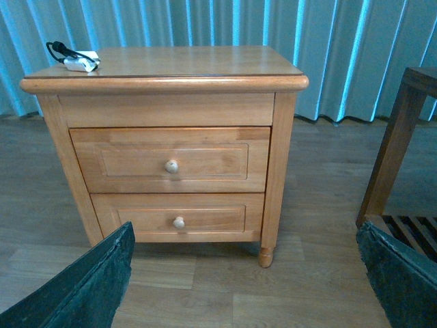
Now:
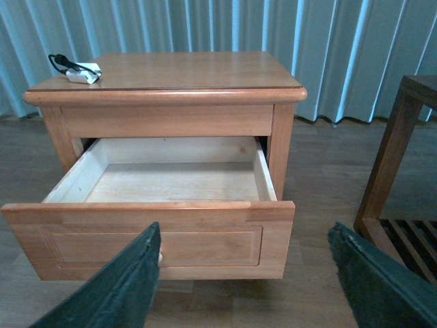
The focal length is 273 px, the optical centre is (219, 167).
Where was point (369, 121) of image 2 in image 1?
[370, 120]
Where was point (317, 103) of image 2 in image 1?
[319, 102]
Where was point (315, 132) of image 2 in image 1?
[316, 131]
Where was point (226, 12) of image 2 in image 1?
[227, 11]
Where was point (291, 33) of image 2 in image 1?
[292, 31]
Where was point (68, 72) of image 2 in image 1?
[66, 60]
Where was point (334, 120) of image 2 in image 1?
[336, 119]
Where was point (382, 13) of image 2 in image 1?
[383, 11]
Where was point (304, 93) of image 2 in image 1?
[305, 80]
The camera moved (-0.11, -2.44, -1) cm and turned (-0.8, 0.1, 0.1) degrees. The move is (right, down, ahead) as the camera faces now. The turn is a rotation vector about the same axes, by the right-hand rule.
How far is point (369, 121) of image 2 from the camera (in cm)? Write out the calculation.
In image 1: (370, 120)
Lens distortion: small
Without the rotation = (370, 120) rotated by (0.8, -0.1, -0.1) degrees = (370, 116)
Shift in y = 116 − 121 = -5 px, too small to triangulate
Depth by eye ≈ 148.9 cm
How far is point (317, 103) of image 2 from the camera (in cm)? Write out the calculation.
In image 1: (319, 102)
Lens distortion: small
Without the rotation = (319, 102) rotated by (0.8, -0.1, -0.1) degrees = (319, 98)
Shift in y = 98 − 103 = -5 px, too small to triangulate
Depth by eye ≈ 149.2 cm
